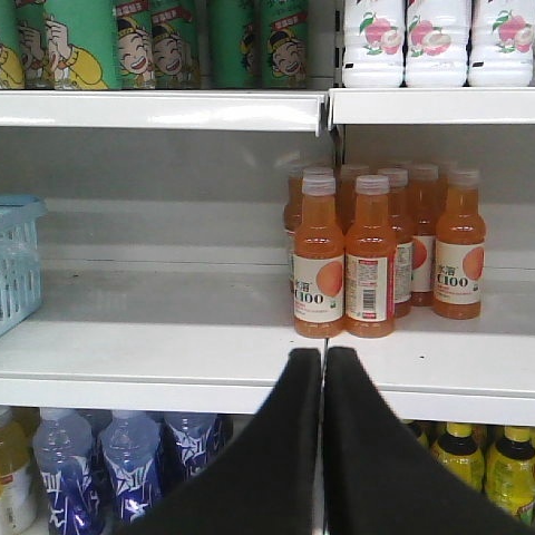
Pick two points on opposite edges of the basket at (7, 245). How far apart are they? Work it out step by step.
Physical span ≈ 18.5 cm
Edge pixels: (7, 196), (7, 330)
Apparent span = 330 − 196 = 134 px
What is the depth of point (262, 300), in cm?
80.0
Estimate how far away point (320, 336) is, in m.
0.679
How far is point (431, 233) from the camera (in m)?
0.745
